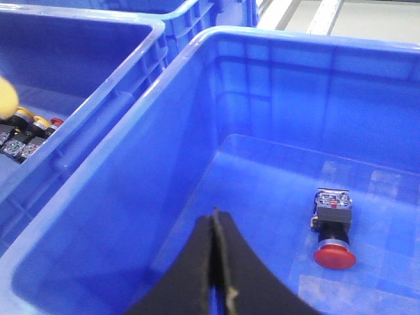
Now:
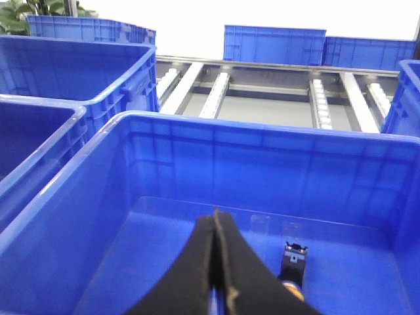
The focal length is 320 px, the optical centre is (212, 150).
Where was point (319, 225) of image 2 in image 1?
out of view
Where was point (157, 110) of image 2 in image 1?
[255, 22]
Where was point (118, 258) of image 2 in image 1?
[202, 206]
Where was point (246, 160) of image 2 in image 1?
[378, 98]
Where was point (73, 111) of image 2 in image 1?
[150, 29]
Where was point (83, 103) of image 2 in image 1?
[164, 17]
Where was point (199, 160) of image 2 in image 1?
[306, 95]
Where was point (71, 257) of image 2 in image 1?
[148, 208]
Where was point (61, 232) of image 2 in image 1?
[133, 184]
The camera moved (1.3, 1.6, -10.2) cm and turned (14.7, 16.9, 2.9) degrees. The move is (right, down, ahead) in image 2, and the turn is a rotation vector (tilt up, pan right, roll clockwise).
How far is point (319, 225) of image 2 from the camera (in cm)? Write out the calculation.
Match in image 1: out of view, so can't triangulate
Depth by eye ~ 47.2 cm
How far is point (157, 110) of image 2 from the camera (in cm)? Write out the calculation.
Match in image 1: (255, 22)
Lens distortion: small
Without the rotation = (255, 22) rotated by (-14.7, -16.9, -2.9) degrees = (156, 111)
Parallax in x = 156 - 157 = -1 px, too small to triangulate
Depth by eye ~ 76.2 cm
